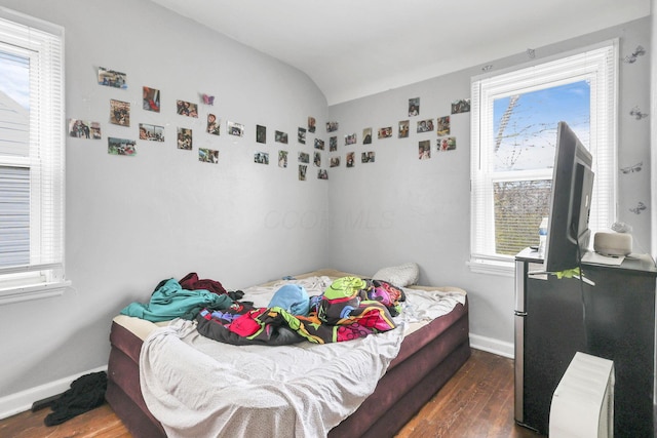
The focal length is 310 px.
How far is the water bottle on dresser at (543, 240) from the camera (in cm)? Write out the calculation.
Endpoints: (544, 217), (541, 256)
Actual span ≈ 22.9 cm
Span in pixels = √((544 - 541)² + (256 - 217)²) = 39 px
Distance from the camera = focal length × actual span / span in pixels = 310 × 22.9 / 39 = 182.0 cm
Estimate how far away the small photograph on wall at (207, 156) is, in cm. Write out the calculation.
Endpoints: (198, 155), (218, 155)
Actual span ≈ 16.9 cm
Span in pixels = 218 - 198 = 20 px
Distance from the camera = focal length × actual span / span in pixels = 310 × 16.9 / 20 = 261.9 cm
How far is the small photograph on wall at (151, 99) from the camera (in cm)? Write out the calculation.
Endpoints: (151, 87), (151, 111)
Actual span ≈ 17.3 cm
Span in pixels = 111 - 87 = 24 px
Distance from the camera = focal length × actual span / span in pixels = 310 × 17.3 / 24 = 223.5 cm
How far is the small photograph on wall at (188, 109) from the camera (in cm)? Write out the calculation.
Endpoints: (176, 106), (198, 110)
Actual span ≈ 17.4 cm
Span in pixels = √((198 - 176)² + (110 - 106)²) = 22 px
Distance from the camera = focal length × actual span / span in pixels = 310 × 17.4 / 22 = 245.2 cm
